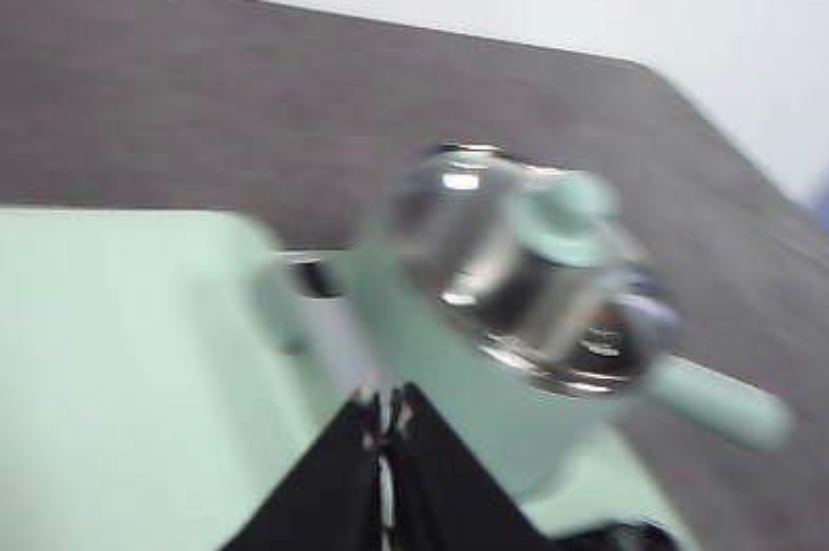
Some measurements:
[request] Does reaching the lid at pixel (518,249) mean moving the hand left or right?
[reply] right
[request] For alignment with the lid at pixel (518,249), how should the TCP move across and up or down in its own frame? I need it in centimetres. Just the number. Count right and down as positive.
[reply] 5.9, 10.8
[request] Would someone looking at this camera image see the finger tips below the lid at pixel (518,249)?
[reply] yes
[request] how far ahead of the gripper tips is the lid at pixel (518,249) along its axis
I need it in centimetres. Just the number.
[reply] 29.3
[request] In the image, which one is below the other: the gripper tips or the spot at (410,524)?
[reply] the spot at (410,524)
